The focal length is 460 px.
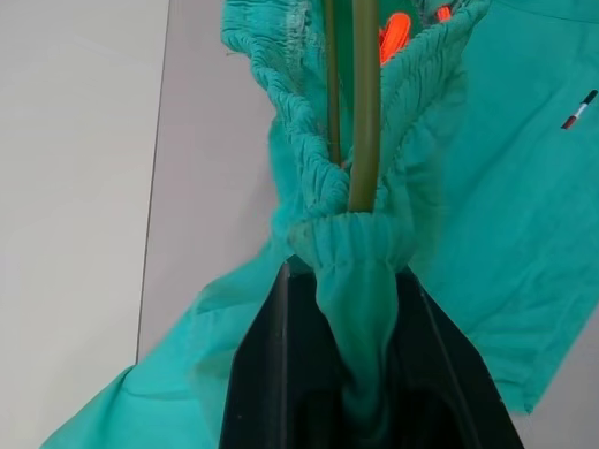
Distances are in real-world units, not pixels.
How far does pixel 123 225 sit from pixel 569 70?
11.50 inches

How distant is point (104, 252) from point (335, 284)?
0.928 ft

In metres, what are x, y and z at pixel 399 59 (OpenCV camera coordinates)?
(0.020, -0.032, 0.090)

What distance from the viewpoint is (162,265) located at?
0.292 m

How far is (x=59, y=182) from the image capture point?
0.347 m

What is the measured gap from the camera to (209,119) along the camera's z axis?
32.6 cm

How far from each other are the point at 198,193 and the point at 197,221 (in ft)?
0.067

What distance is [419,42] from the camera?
9.6 centimetres

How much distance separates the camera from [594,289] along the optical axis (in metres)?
0.209

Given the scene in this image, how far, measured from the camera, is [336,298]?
6.3 centimetres

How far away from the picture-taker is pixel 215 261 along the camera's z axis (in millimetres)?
281

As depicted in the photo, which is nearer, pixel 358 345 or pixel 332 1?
pixel 358 345

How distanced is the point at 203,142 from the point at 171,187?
0.128 ft

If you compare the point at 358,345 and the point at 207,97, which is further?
the point at 207,97

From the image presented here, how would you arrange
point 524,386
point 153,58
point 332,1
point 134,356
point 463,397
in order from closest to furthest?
point 463,397, point 332,1, point 524,386, point 134,356, point 153,58

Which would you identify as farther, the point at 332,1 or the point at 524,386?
the point at 524,386

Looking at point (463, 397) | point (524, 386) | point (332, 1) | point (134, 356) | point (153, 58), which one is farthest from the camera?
point (153, 58)

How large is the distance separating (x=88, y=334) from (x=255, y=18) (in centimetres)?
23.7

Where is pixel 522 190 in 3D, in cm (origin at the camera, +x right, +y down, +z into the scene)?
(11.5, -1.7, 23.4)

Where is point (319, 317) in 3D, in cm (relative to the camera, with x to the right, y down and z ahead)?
(0.3, 1.3, 6.4)

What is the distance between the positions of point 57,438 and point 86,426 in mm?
16

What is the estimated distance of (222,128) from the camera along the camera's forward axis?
0.319 meters

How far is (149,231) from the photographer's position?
305 millimetres
